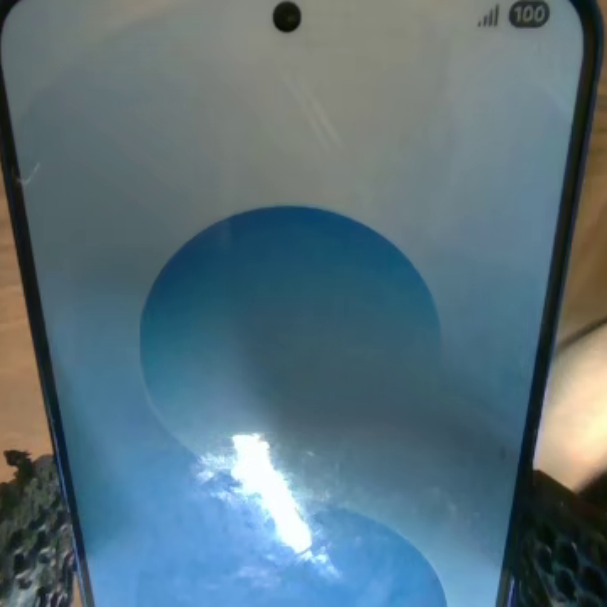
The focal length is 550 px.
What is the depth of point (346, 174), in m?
0.07
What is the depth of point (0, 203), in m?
0.12
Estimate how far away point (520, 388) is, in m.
0.09
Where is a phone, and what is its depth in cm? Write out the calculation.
Location: (292, 162)
Endpoints: (27, 303), (557, 303)
Apparent size = 557 - 27 = 530 px
Actual size ~ 7.9 cm
Distance = focal length * actual size / apparent size = 550 * 7.9 / 530 = 8.2 cm
